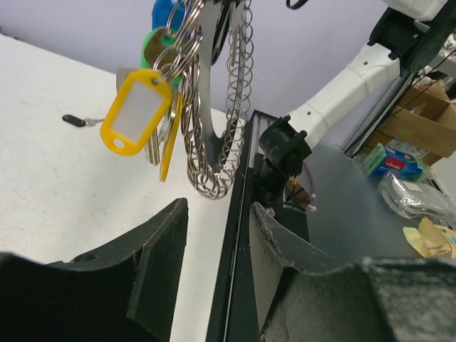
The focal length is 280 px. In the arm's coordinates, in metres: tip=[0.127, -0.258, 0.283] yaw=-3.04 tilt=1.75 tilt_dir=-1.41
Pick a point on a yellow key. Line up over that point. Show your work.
Yellow key: pixel (141, 103)
Spot straight below the gripper: below the picture
Error right in the picture ≈ -0.047 m
Error up in the picture ≈ 0.012 m
Picture right, in the arm's axes = (cos(yaw), sin(yaw)) = (cos(-3.04), sin(-3.04)) = (-0.995, -0.101)
Picture up, in the arm's axes = (-sin(yaw), cos(yaw)) = (0.101, -0.995)
Move = error right × picture right + error up × picture up = -0.047 × (-0.995, -0.101) + 0.012 × (0.101, -0.995) = (0.048, -0.007) m
Target = tip + move = (0.127, -0.258) + (0.048, -0.007) = (0.175, -0.265) m
Length of the move = √(0.048² + (-0.007)²) = 0.049 m
Already lined up (within 0.02 m)? 0.049 ≥ 0.02, so no
